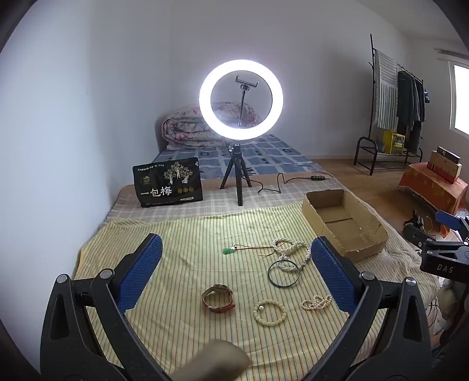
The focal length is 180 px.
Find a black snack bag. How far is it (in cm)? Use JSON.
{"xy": [168, 182], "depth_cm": 58.2}
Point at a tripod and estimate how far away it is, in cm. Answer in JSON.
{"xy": [237, 155], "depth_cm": 60.7}
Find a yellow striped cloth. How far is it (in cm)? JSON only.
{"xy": [190, 264], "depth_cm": 37.6}
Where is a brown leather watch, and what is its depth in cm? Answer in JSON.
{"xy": [218, 298], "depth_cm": 30.0}
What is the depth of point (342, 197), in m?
0.54
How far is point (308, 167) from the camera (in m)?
0.94
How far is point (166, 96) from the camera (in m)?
1.44
